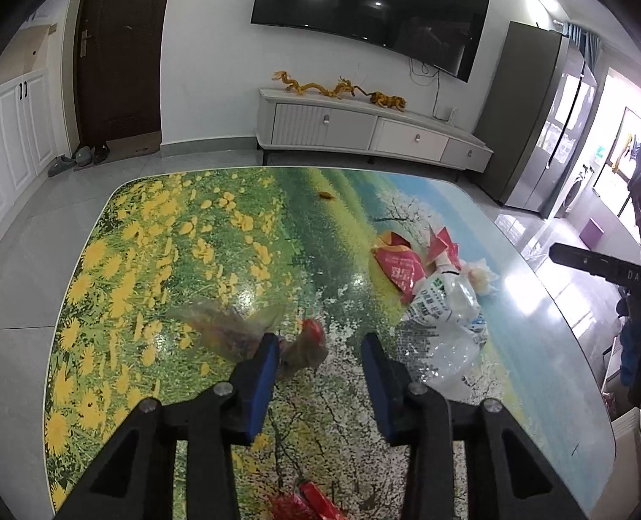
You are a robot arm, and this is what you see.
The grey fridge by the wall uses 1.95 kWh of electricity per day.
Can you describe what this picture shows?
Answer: Black gripper jaws reach over a table printed with yellow flowers and scattered with plastic wrappers, in a room with a TV, a low cabinet and a fridge.
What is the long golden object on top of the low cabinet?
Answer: A dragon figurine
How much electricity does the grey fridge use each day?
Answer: It uses 1.95 kWh per day.
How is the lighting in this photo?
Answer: The room is brightly lit, with shiny reflections on the floor and the right side of the table.
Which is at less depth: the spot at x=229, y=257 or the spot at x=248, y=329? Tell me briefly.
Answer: Going with the spot at x=248, y=329.
